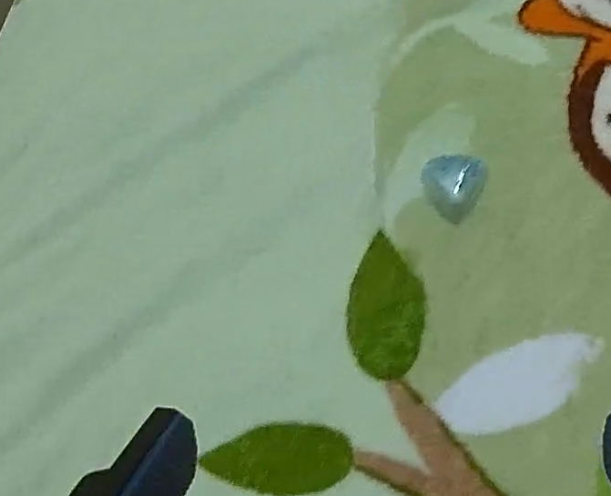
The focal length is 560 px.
(1) Quick one: depth of the fuzzy fleece blanket at pixel (198, 156)?
a) 40 centimetres
b) 58 centimetres
Solution: a
(2) How far does the shiny foil-wrapped heart at pixel (453, 187) sit from the fuzzy fleece blanket at pixel (198, 156)?
a) 10 centimetres
b) 19 centimetres
Solution: b
(3) Which has the lower depth value, pixel (60, 215) or pixel (599, 102)?
a) pixel (60, 215)
b) pixel (599, 102)
Solution: b
(4) What's the z-distance of pixel (67, 409) from the camera?
a) 37 centimetres
b) 21 centimetres
c) 63 centimetres
d) 110 centimetres
Solution: a
(5) Let me know whether pixel (243, 334) is farther from the camera than 50 centimetres.
a) No
b) Yes
Solution: a
